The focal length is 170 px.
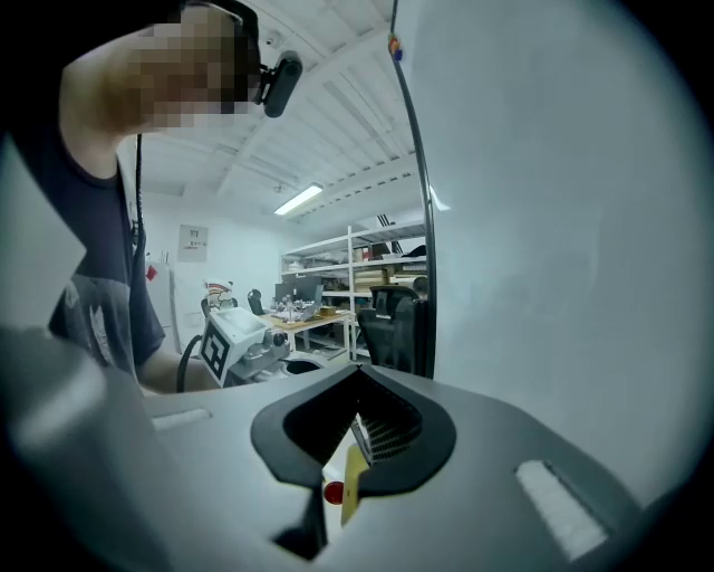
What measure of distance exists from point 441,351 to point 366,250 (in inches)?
84.82

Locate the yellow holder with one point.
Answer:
(353, 483)

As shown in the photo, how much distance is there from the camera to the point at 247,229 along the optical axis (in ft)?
8.826

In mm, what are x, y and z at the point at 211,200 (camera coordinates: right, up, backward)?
(-2431, 1404, -2083)

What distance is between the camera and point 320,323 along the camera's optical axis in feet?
6.146

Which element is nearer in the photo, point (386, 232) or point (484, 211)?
point (484, 211)

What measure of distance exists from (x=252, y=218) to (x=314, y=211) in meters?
1.320

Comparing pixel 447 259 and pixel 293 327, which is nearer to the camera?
pixel 447 259

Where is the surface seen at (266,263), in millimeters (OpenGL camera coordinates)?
(-1831, 445, -3076)

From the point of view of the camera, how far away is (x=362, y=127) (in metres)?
1.437

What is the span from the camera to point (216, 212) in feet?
7.187

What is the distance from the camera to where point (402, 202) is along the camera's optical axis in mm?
2515

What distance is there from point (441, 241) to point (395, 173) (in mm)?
2462

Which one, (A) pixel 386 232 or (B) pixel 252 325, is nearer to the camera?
(B) pixel 252 325

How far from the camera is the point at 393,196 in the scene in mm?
2526

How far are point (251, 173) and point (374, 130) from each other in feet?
5.928

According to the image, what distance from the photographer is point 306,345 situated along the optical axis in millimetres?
2758

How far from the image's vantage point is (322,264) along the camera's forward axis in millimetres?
4031
